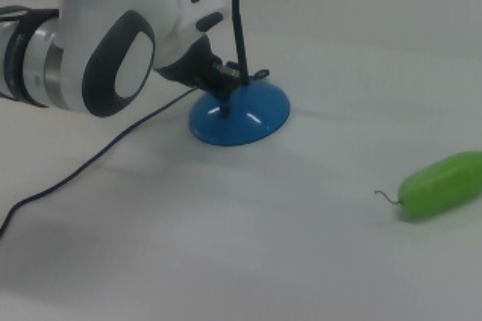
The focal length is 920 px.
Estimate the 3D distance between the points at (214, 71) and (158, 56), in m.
0.102
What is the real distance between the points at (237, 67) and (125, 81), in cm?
22.1
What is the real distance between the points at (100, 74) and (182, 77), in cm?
19.1
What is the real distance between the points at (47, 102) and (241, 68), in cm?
26.3
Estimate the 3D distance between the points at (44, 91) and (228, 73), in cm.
25.5
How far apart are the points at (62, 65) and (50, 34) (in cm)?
4.2
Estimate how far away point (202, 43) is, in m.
1.079
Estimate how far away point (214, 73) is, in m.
1.110
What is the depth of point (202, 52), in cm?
107.9
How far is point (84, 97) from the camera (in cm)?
90.7
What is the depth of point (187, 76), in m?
1.085
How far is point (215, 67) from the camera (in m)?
1.112
